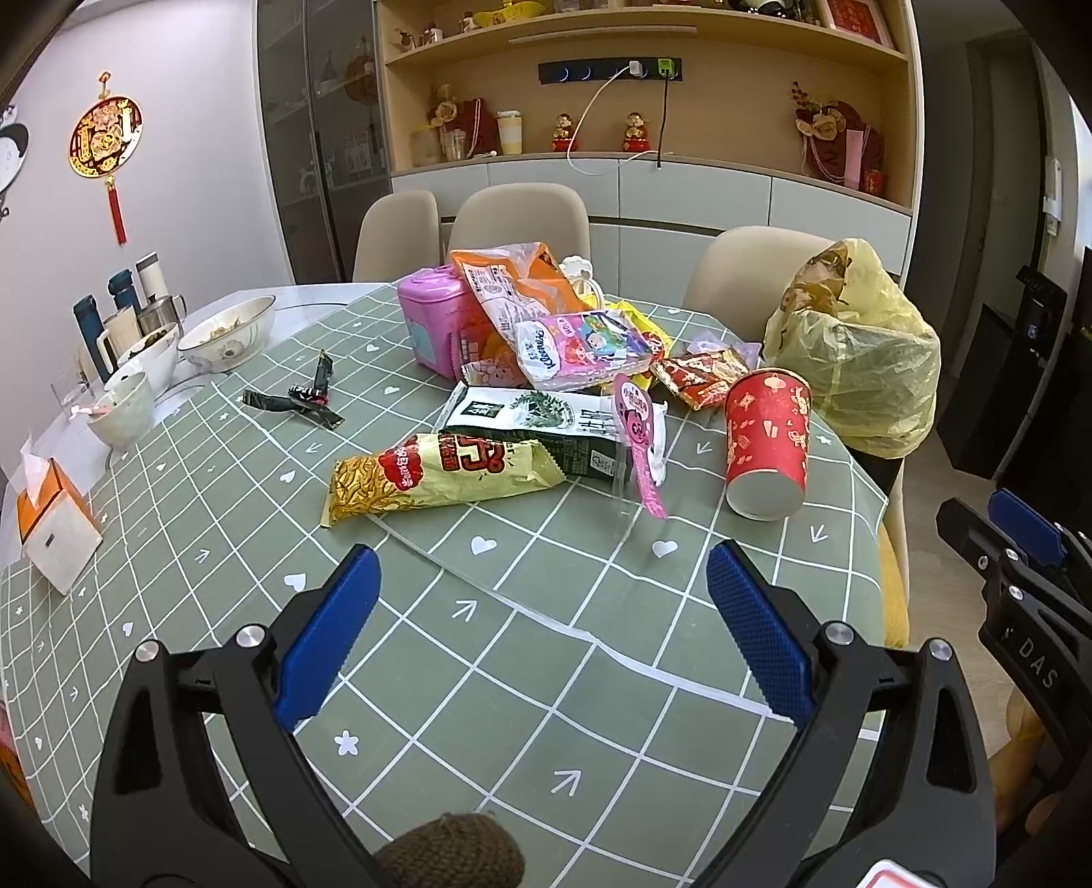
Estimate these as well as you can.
Would the tissue pack need a longer hook than the red paper cup to pull it in to the camera? -> yes
If the yellow snack packet seen at [437, 479] is pushed straight away from the red paper cup, which way does the yellow snack packet seen at [437, 479] slide in the image, right or left? -> left
Because of the red paper cup, which side of the frame is the safe lane, right or left? -> left
If someone said the red paper cup is nearer the camera than the tissue pack, would they be right or wrong? -> right
